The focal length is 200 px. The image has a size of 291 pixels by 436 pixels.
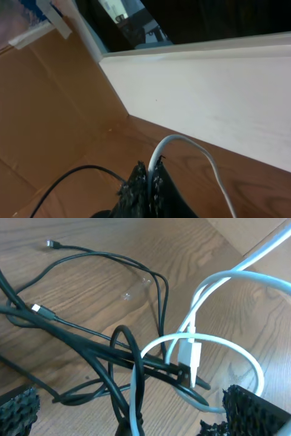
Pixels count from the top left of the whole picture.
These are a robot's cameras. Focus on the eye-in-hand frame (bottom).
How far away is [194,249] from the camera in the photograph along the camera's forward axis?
0.55 metres

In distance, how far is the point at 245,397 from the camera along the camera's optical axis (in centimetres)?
8.5

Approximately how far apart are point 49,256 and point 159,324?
210 millimetres

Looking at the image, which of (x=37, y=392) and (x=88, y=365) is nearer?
(x=37, y=392)

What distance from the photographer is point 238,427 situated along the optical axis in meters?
0.09

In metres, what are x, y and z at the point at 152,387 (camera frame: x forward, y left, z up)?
(0.281, -0.009, -0.086)

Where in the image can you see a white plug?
(190,354)

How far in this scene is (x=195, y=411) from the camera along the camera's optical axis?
0.980 feet

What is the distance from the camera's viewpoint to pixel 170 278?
0.43 metres

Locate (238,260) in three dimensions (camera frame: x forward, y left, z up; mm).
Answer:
(669, -304, 220)

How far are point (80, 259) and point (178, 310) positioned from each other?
0.20m

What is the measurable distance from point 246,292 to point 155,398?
1.521 feet

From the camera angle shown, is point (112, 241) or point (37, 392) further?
point (112, 241)

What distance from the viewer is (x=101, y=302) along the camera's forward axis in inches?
12.09

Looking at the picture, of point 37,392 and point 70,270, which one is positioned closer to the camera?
point 37,392

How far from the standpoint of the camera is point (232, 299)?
0.52 meters

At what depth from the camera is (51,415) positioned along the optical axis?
203 millimetres

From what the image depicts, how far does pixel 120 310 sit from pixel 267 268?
610 millimetres
